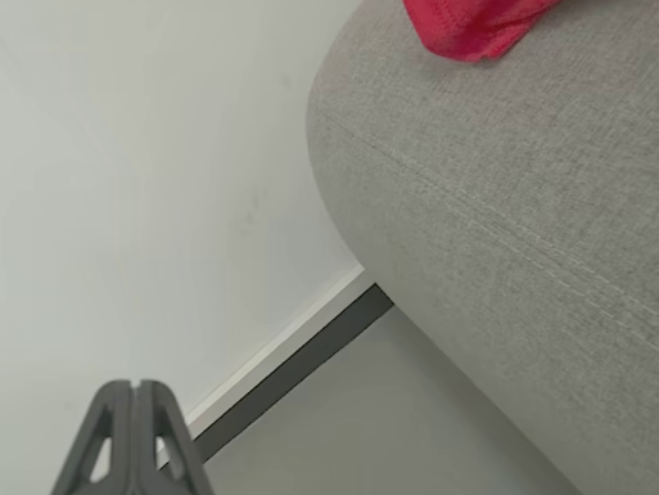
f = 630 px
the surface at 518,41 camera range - 30.6cm
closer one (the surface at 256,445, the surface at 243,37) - the surface at 243,37
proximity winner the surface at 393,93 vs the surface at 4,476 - the surface at 393,93
